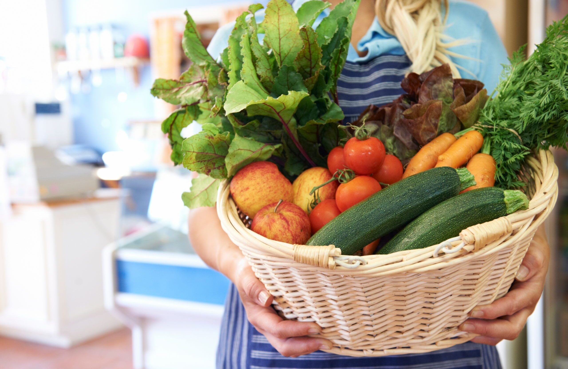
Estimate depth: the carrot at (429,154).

The carrot at (429,154) lies at roughly 75.4 cm from the camera.

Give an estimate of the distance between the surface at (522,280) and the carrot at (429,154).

As the crow flies, the surface at (522,280) to the carrot at (429,154) is 18.5 cm.

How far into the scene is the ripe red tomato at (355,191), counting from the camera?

The distance between the lens and the ripe red tomato at (355,191) is 71.0 cm.

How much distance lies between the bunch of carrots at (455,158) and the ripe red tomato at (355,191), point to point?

As the crow flies, the bunch of carrots at (455,158) to the ripe red tomato at (355,191) is 13.5 cm.

